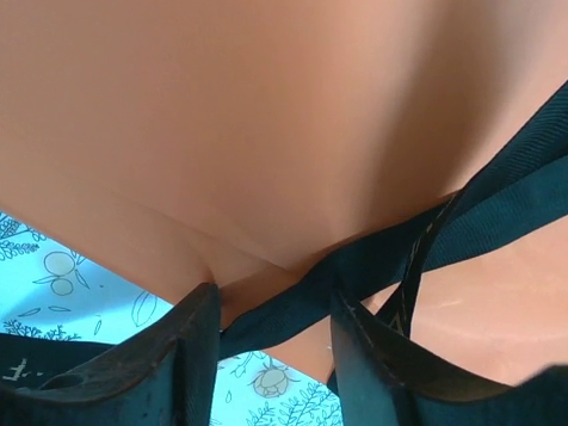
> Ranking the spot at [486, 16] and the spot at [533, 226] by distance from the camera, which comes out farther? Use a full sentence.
Comparing the spot at [486, 16] with the spot at [533, 226], the object at greater depth is the spot at [533, 226].
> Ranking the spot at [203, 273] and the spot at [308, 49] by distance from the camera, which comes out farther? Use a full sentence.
Comparing the spot at [203, 273] with the spot at [308, 49], the object at greater depth is the spot at [203, 273].
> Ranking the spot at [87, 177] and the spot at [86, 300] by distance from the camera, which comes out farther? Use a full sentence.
Comparing the spot at [87, 177] with the spot at [86, 300], the object at greater depth is the spot at [86, 300].
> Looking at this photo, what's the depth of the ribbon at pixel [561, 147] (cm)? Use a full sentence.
Relative to the camera, the ribbon at pixel [561, 147] sits at a depth of 13.1 cm.
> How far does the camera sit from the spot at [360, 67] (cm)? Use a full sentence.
The photo places the spot at [360, 67] at a depth of 13.3 cm.
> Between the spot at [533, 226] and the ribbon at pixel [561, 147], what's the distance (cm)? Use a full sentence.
The ribbon at pixel [561, 147] lies at a distance from the spot at [533, 226] of about 3.5 cm.
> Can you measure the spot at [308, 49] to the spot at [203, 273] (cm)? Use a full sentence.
The real-world distance between the spot at [308, 49] and the spot at [203, 273] is approximately 7.6 cm.
